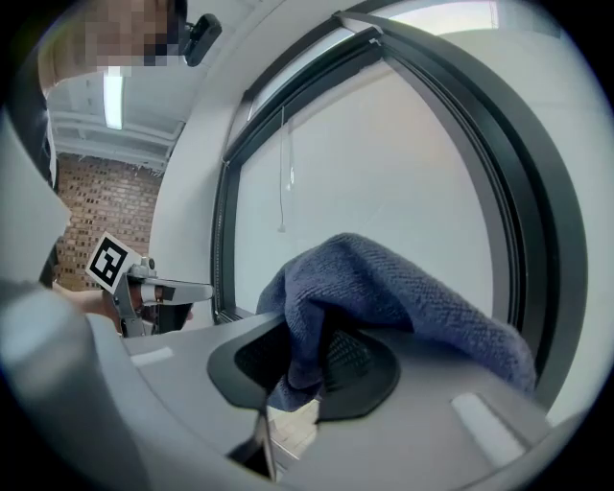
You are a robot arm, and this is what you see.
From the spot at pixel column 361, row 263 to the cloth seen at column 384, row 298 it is 2 centimeters.
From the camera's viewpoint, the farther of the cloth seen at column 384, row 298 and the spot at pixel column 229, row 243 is the spot at pixel column 229, row 243.
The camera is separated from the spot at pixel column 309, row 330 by 8 centimeters.
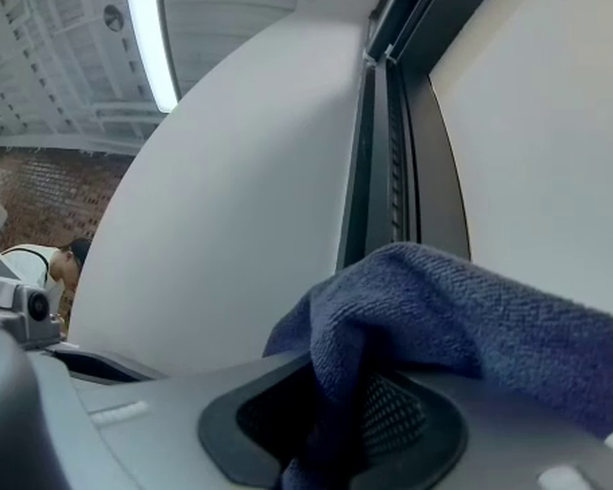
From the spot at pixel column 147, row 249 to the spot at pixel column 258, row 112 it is 23 centimeters.
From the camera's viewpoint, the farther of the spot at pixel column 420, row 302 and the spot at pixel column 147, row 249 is the spot at pixel column 147, row 249.
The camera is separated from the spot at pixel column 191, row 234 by 21 centimeters.
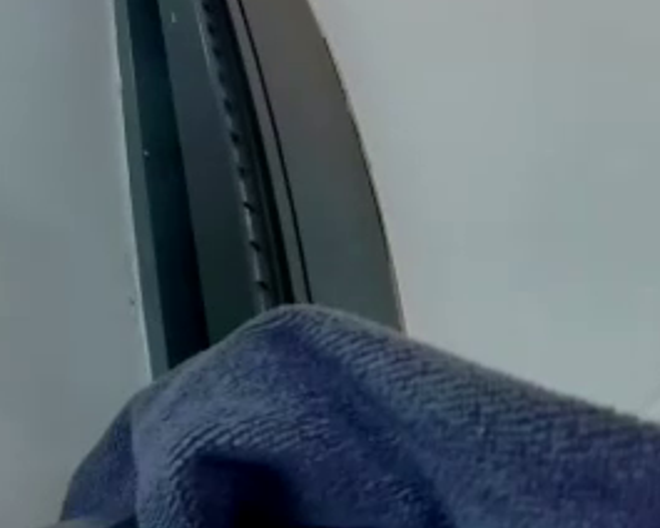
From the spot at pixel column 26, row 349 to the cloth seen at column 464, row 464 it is 21 centimeters.
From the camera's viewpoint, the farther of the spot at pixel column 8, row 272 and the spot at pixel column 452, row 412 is the spot at pixel column 8, row 272.
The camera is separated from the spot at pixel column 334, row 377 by 8 centimeters.
